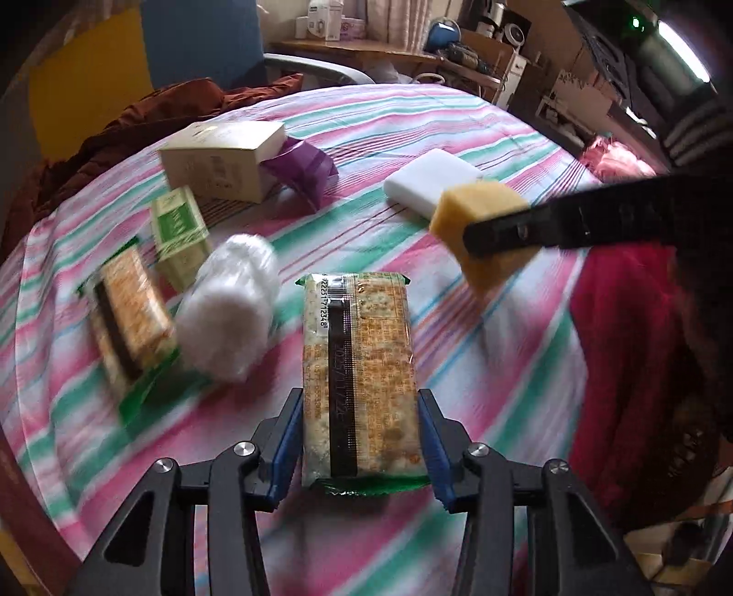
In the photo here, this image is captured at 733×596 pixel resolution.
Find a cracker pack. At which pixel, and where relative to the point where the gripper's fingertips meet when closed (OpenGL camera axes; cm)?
(360, 349), offset (0.0, 2.2, 0.6)

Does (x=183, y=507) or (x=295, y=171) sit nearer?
(x=183, y=507)

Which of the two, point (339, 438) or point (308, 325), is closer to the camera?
point (339, 438)

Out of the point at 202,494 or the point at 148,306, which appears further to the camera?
the point at 148,306

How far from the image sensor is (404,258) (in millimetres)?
190

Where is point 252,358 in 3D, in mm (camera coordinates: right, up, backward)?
(-53, -19, -131)

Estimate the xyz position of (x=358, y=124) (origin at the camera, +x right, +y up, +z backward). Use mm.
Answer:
(-3, 249, -294)

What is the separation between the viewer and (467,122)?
14.37 inches

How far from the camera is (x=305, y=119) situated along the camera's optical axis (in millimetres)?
287

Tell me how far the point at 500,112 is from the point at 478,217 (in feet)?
1.976

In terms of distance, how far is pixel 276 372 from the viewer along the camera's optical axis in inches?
5.50

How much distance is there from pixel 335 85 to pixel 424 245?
62.9cm

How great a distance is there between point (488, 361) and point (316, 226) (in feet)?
0.488

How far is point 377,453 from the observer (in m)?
0.104

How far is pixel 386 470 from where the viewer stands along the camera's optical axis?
0.331ft

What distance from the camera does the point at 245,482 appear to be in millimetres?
65

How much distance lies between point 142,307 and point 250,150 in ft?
0.420

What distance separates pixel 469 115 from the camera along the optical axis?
390mm
